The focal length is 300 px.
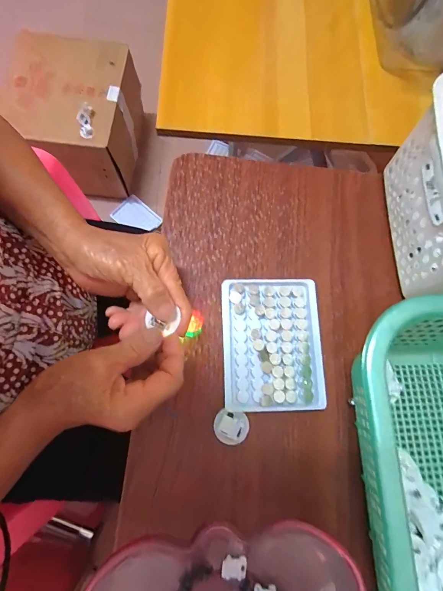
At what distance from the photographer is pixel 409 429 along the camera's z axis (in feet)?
0.988

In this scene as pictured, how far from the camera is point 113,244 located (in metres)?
0.256

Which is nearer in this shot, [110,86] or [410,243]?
[410,243]

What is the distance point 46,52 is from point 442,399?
1.102m

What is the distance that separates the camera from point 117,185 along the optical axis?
84.7 cm

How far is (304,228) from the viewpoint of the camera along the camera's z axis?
0.353 meters

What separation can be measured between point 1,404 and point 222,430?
0.678 ft

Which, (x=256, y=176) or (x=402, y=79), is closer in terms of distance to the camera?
(x=256, y=176)

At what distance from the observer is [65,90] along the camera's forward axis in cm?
76.2

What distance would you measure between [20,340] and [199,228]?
0.693ft

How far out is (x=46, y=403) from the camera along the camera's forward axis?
218mm

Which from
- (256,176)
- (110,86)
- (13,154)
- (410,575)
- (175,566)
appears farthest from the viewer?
(110,86)

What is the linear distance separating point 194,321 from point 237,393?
0.277 feet

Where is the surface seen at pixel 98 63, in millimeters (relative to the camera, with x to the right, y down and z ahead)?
(-326, -615, 806)

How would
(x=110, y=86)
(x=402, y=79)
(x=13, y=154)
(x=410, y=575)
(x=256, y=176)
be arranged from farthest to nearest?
1. (x=110, y=86)
2. (x=402, y=79)
3. (x=256, y=176)
4. (x=13, y=154)
5. (x=410, y=575)

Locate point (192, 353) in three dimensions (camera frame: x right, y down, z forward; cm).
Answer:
(-3.0, 6.0, 31.6)

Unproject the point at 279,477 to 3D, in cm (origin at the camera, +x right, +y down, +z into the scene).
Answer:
(5.5, 17.4, 29.0)

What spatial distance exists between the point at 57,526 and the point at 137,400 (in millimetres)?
530

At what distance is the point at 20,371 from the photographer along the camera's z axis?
0.289 metres

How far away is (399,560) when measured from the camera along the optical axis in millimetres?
193

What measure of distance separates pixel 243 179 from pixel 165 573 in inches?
15.75

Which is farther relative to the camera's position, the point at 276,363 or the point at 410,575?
the point at 276,363

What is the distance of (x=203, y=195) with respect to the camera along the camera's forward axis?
1.178 ft
